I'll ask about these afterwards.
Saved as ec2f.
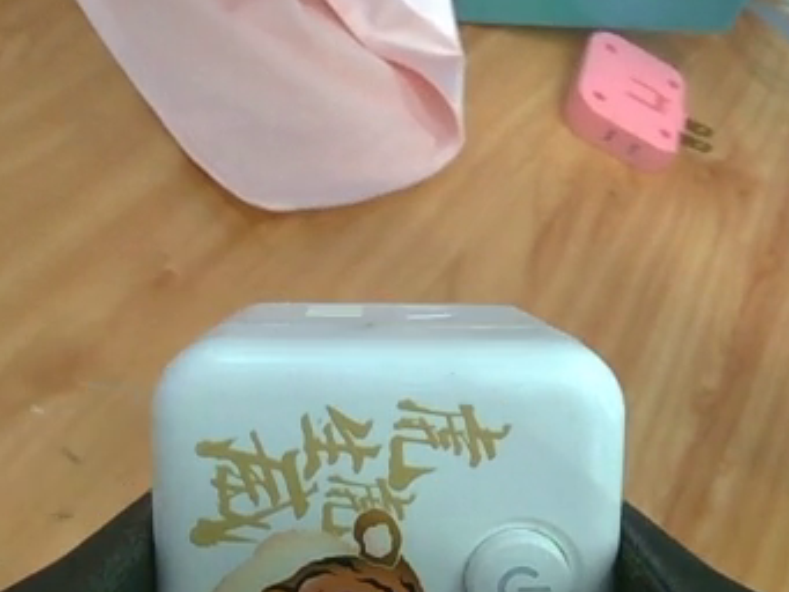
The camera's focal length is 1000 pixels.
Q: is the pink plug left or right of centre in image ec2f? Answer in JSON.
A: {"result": "right"}
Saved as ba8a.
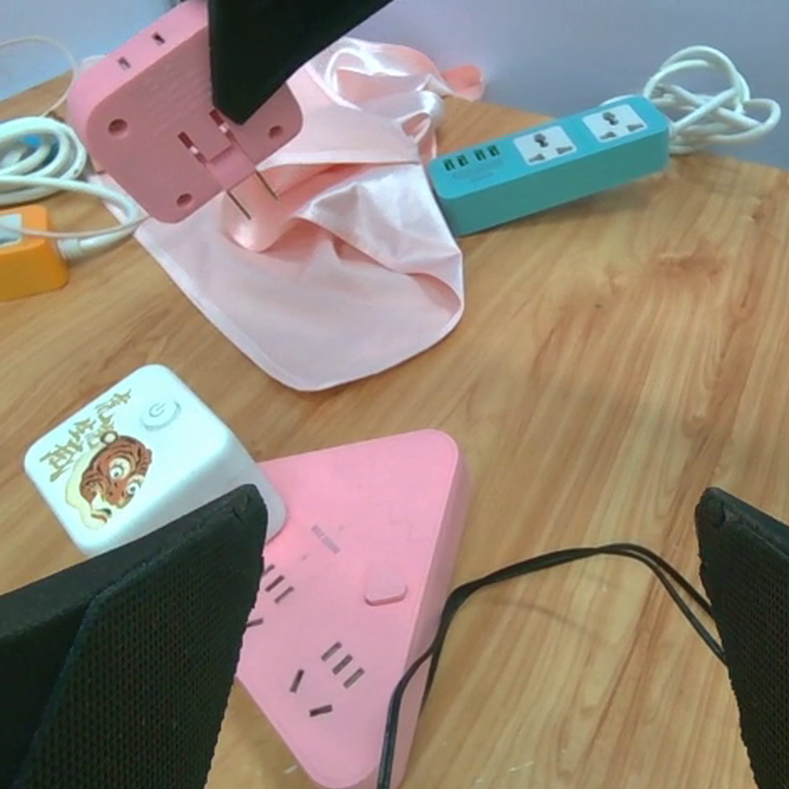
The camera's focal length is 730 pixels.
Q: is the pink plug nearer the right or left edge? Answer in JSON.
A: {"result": "left"}
